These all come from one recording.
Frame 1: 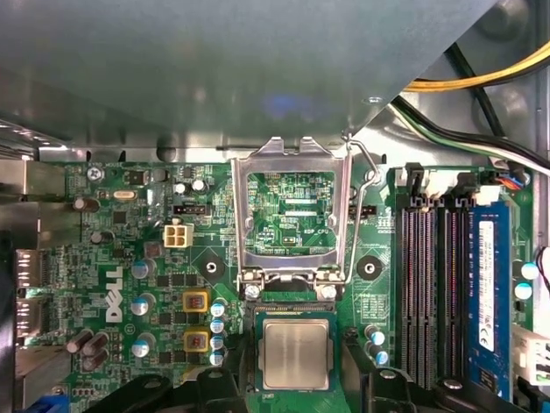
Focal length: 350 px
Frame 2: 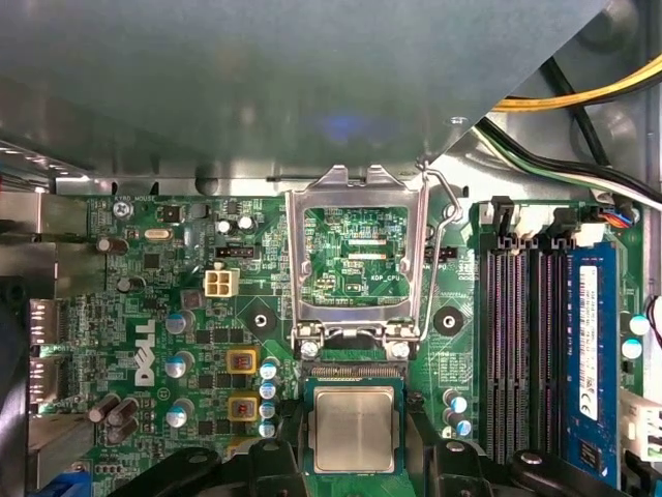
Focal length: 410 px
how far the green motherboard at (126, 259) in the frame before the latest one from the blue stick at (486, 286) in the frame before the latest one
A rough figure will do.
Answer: 16cm
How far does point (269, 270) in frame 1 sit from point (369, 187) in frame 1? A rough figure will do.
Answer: 6cm
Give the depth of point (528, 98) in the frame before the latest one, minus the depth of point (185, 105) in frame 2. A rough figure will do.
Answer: 9cm
